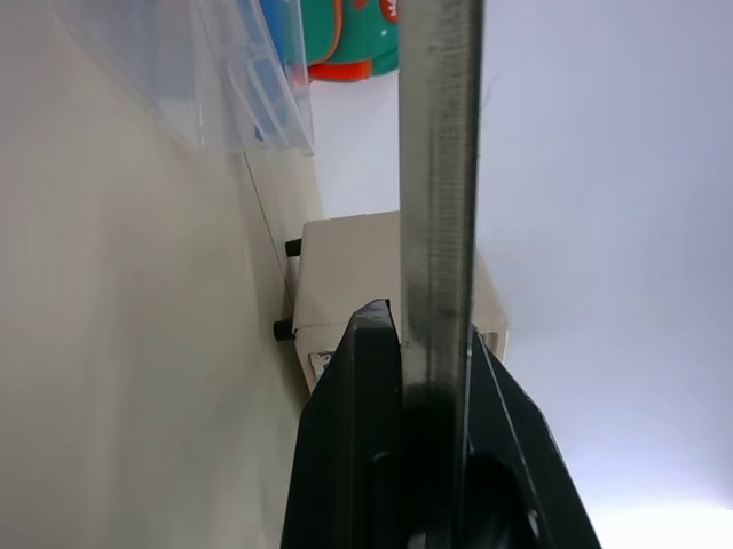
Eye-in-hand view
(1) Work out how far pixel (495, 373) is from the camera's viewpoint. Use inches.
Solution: ~2.8 in.
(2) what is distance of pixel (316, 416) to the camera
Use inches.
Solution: ~2.6 in.
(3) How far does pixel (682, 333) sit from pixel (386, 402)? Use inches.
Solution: ~34.6 in.
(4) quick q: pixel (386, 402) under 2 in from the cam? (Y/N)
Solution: N.
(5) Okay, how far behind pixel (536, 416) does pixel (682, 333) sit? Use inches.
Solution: ~27.3 in.
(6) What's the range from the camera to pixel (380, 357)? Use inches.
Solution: ~2.8 in.
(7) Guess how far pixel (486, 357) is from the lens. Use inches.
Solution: ~2.8 in.
